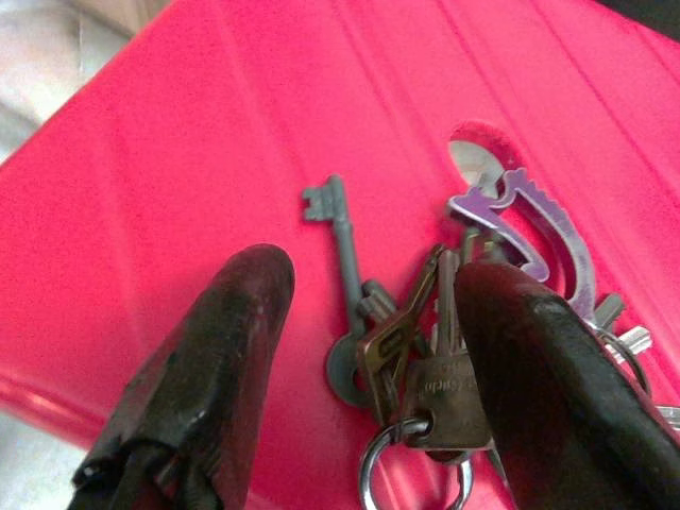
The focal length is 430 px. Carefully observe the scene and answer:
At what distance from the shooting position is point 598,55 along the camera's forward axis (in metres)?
0.201

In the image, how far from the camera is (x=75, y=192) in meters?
0.112

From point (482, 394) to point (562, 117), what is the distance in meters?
0.143

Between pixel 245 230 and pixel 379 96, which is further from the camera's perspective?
pixel 379 96

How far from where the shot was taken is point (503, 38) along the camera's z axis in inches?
7.47

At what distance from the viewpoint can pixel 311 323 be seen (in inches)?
4.53

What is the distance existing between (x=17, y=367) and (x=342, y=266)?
7.9 centimetres

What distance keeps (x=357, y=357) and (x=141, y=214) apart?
68 millimetres

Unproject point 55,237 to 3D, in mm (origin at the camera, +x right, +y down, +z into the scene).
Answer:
(-69, -3, 106)

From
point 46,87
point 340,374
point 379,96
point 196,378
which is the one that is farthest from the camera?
point 46,87

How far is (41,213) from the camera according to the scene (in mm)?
108

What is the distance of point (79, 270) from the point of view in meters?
0.104

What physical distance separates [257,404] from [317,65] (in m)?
0.125

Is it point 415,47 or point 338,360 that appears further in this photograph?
point 415,47

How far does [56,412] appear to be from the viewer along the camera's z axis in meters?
0.091

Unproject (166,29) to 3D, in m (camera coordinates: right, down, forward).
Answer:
(-0.057, -0.073, 0.144)

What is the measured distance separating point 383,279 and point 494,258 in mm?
36

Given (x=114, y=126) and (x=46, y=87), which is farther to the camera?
(x=46, y=87)

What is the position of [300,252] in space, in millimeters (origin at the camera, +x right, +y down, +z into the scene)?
(-10, 1, 123)

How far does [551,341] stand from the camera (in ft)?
0.207

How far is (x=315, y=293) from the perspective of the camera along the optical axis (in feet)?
0.390

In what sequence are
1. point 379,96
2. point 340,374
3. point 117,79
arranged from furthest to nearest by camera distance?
1. point 379,96
2. point 117,79
3. point 340,374

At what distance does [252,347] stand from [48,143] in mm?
92
